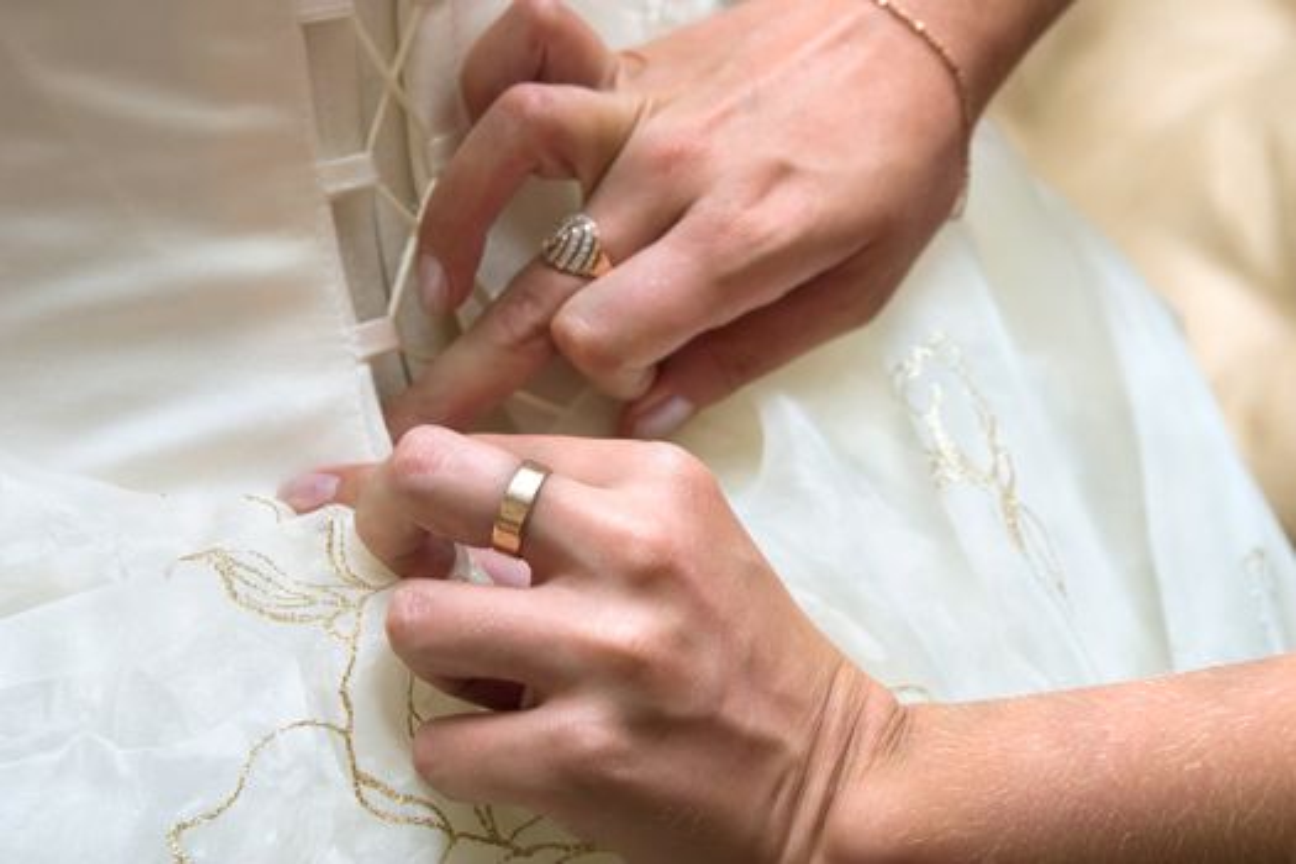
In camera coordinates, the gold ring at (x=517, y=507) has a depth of 46.3 centimetres.
